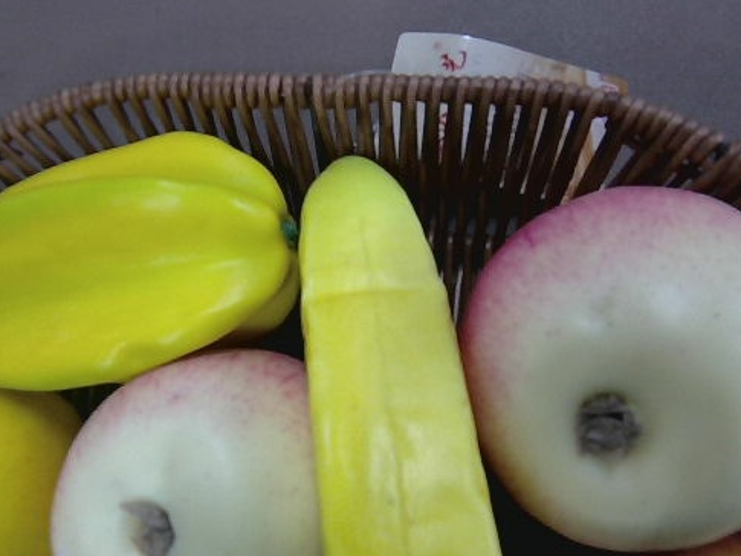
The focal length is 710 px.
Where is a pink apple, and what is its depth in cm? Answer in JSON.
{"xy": [643, 339], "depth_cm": 13.5}
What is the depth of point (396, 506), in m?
0.130
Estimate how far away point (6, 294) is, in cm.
17.7
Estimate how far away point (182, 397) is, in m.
0.162
